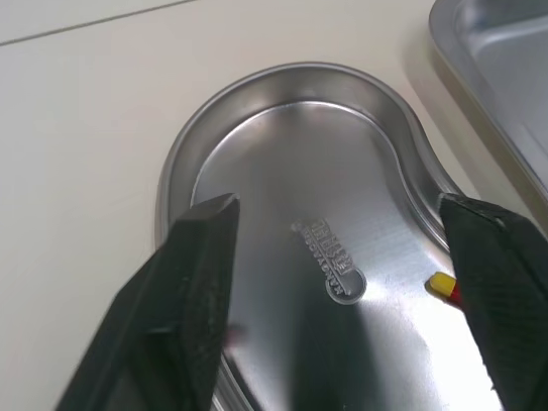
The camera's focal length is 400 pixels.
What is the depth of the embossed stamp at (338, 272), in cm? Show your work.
Physical size ≈ 3.5 cm
Edge pixels: (311, 222), (355, 301)
Size in pixels = √((355 - 311)² + (301 - 222)²) = 90 px
Distance = focal length · physical size / size in pixels = 400 · 3.5 / 90 = 15.6 cm
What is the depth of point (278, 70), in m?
0.18
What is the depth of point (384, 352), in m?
0.13
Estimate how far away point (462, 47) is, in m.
0.19
